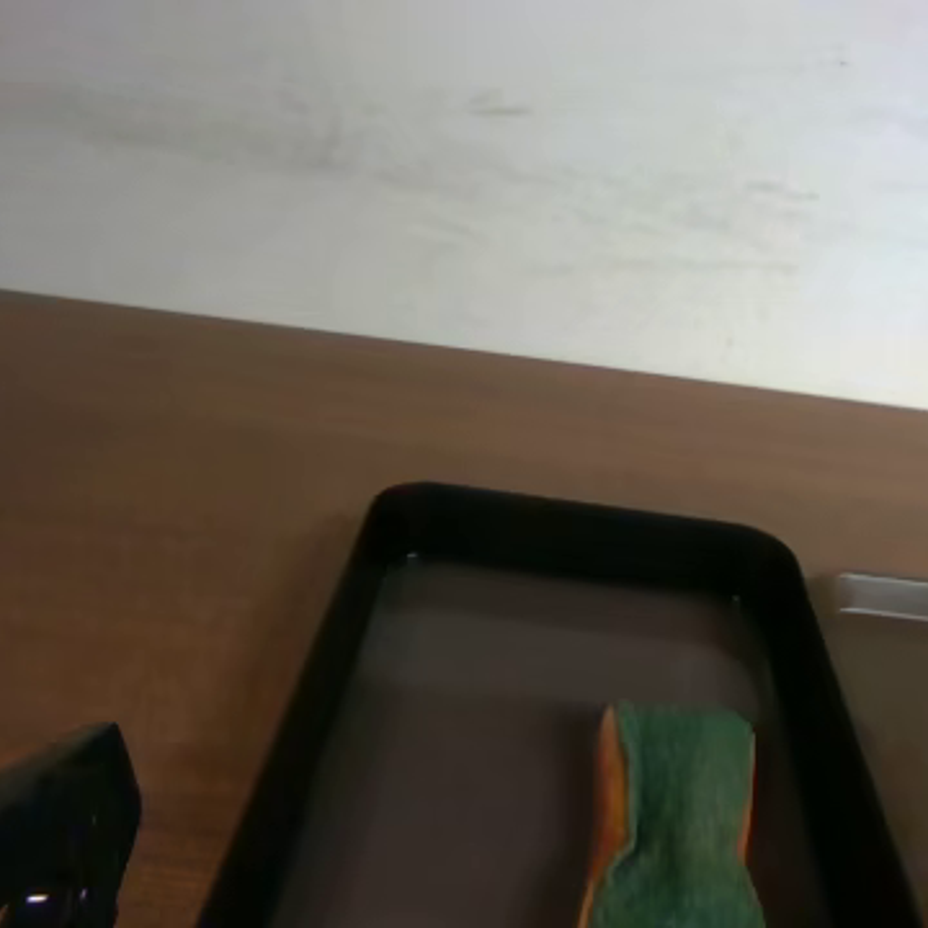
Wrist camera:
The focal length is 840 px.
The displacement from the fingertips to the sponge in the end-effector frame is 3.3 centimeters to the right, 14.1 centimeters down and 9.2 centimeters forward.
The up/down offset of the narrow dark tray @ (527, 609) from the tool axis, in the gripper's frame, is 14.8 centimeters down.
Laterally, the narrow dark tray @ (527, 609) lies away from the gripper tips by 1.3 centimeters to the left.
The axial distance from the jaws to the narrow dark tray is 23.4 centimeters.
